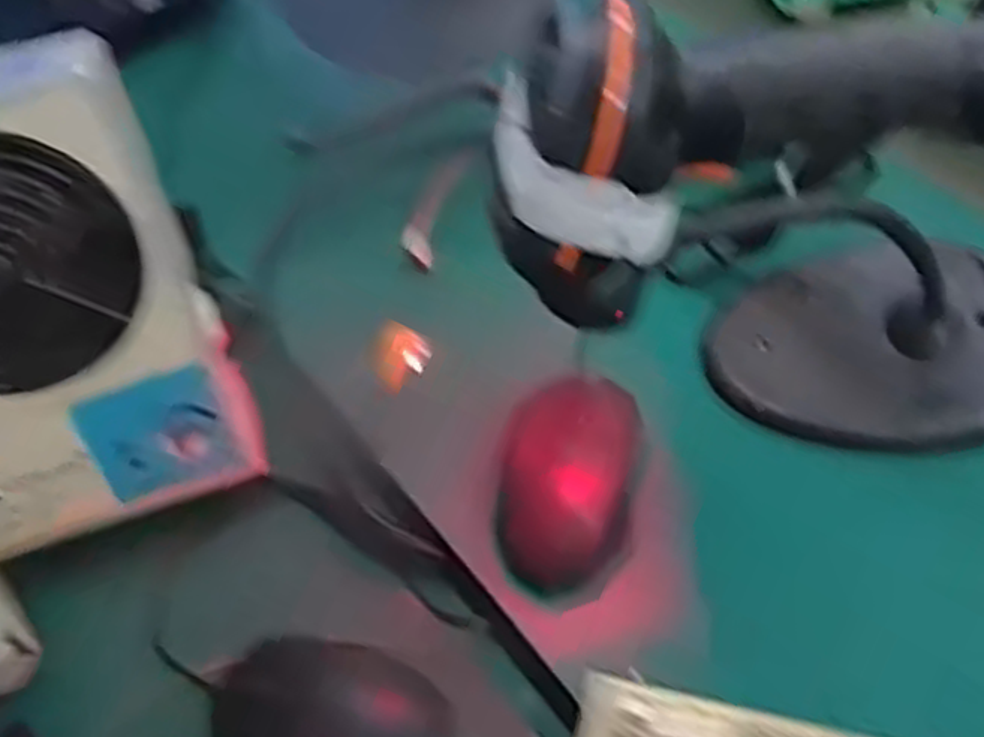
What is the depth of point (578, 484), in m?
0.480
